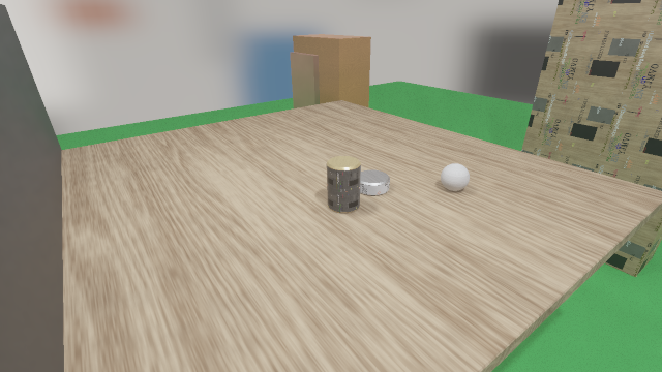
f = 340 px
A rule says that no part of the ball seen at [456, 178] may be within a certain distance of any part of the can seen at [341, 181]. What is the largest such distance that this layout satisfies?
0.213 m
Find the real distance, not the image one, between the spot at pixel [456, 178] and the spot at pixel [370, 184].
0.201 m
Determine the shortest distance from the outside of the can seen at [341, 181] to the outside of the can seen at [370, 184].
0.032 m
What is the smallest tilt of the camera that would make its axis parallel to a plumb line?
63°
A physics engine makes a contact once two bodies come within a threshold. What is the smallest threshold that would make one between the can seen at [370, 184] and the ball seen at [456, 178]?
0.123 m
